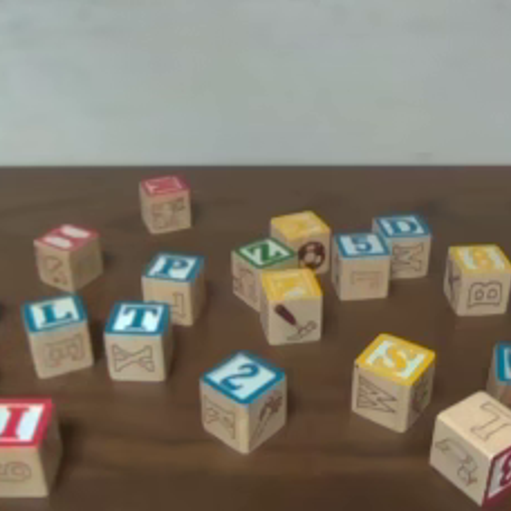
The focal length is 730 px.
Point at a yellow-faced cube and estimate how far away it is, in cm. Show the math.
Location: (391, 395)
Opposite edges: (377, 422), (407, 342)
Size in pixels = √((407 - 377)² + (422 - 342)²) = 85 px
Actual size ≈ 4.1 cm
Depth = focal length · actual size / size in pixels = 730 · 4.1 / 85 = 35.2 cm
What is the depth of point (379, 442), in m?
0.34
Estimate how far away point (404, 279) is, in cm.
46.6
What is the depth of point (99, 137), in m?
0.62
